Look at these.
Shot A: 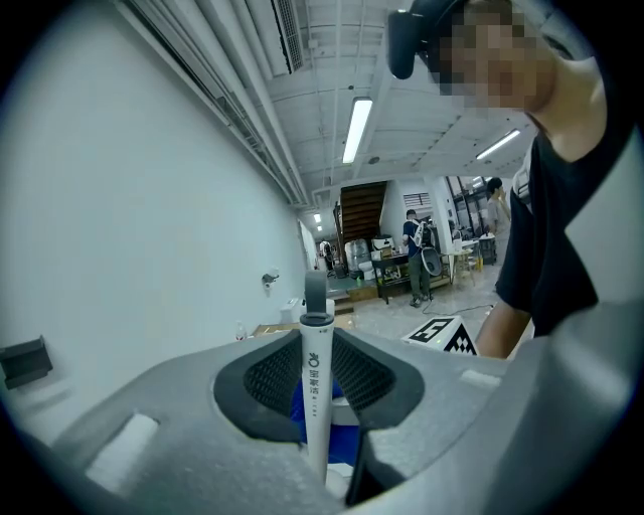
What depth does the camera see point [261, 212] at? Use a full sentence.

The camera sees point [261, 212] at a depth of 1.92 m.

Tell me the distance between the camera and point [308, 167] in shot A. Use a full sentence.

Point [308, 167] in shot A sits 2.77 m from the camera.

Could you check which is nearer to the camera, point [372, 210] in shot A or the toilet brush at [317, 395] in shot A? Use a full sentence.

Looking at point [372, 210] in shot A and the toilet brush at [317, 395] in shot A, the camera sits closer to the toilet brush at [317, 395] in shot A.

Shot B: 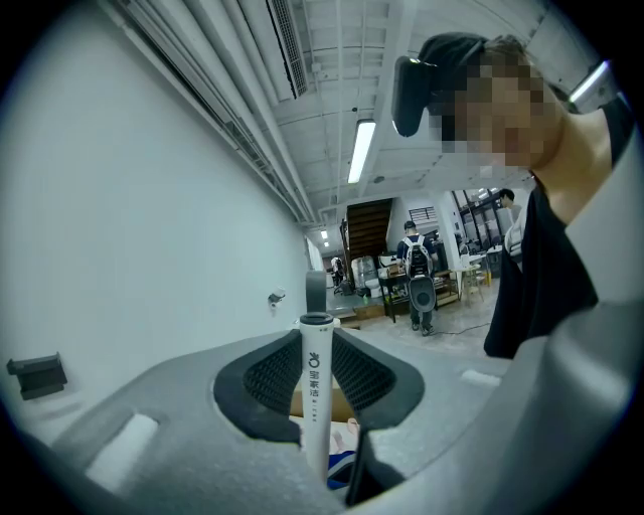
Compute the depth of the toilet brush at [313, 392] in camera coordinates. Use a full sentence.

Relative to the camera, the toilet brush at [313, 392] sits at a depth of 0.10 m.

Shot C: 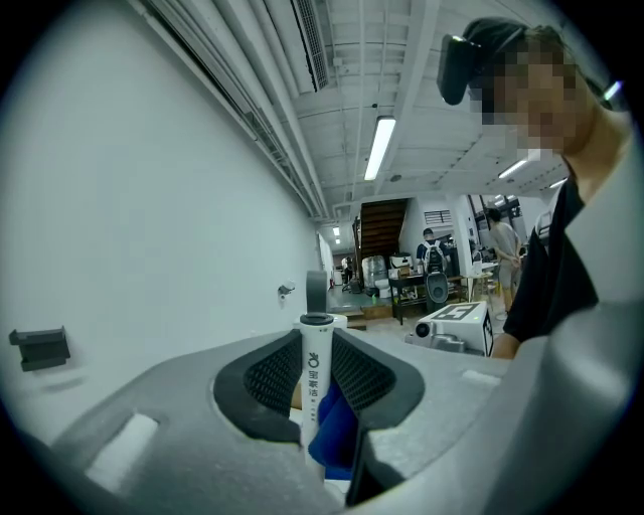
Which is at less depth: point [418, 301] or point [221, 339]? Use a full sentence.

Between point [418, 301] and point [221, 339], the one that comes first in depth is point [221, 339].

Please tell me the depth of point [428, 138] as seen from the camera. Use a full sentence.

From where the picture was taken, point [428, 138] is about 1.64 m away.

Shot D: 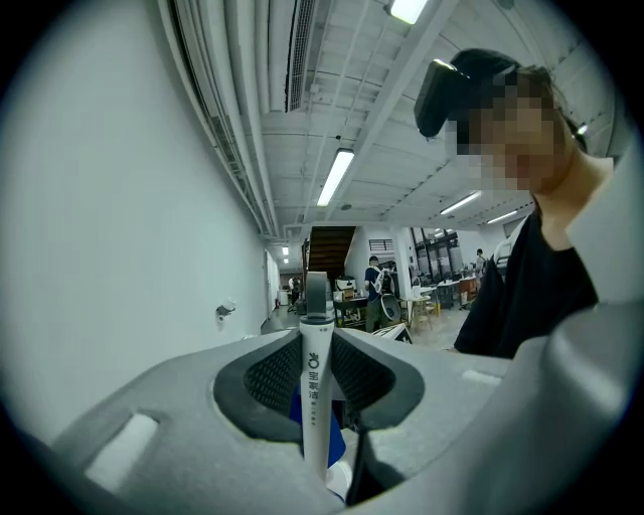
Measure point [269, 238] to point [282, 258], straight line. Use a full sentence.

The 3D distance between point [269, 238] and point [282, 258] comes to 0.81 m.

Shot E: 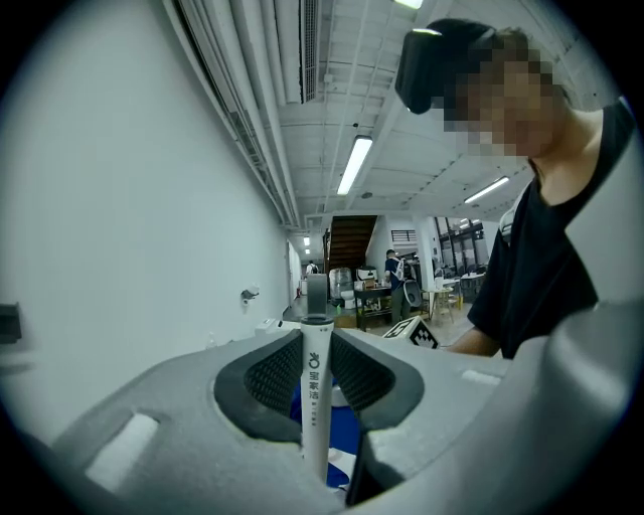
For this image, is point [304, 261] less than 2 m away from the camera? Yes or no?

no

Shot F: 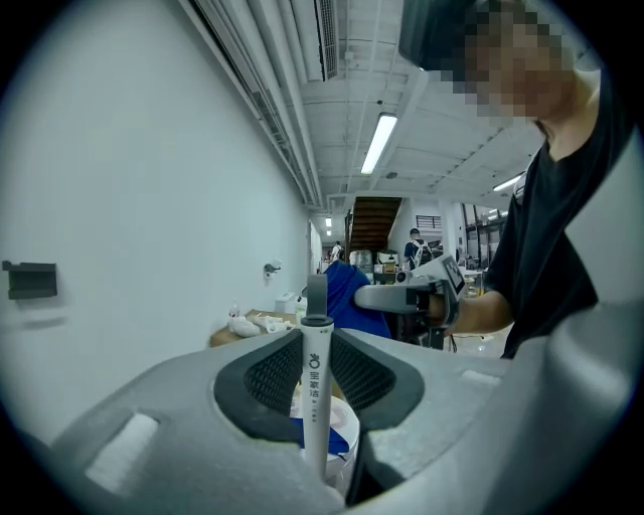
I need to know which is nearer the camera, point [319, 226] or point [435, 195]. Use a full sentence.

In this photo, of point [319, 226] and point [435, 195], the one closer to the camera is point [435, 195].

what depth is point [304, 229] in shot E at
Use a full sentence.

Seen from the camera, point [304, 229] in shot E lies at a depth of 4.19 m.

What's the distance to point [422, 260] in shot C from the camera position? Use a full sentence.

The distance from the camera to point [422, 260] in shot C is 2.40 m.

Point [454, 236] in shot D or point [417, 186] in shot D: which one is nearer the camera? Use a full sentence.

Weighing point [454, 236] in shot D against point [417, 186] in shot D for camera distance, the nearer is point [417, 186] in shot D.

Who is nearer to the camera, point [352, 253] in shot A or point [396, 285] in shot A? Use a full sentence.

The nearer to the camera, of point [352, 253] in shot A and point [396, 285] in shot A, is point [396, 285] in shot A.

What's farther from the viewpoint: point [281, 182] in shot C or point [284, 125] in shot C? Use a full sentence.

Of the two, point [281, 182] in shot C and point [284, 125] in shot C, the farther is point [281, 182] in shot C.

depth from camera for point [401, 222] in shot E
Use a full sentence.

Point [401, 222] in shot E has a depth from the camera of 3.90 m.

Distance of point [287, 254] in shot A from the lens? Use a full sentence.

The distance between the camera and point [287, 254] in shot A comes out to 2.80 m.

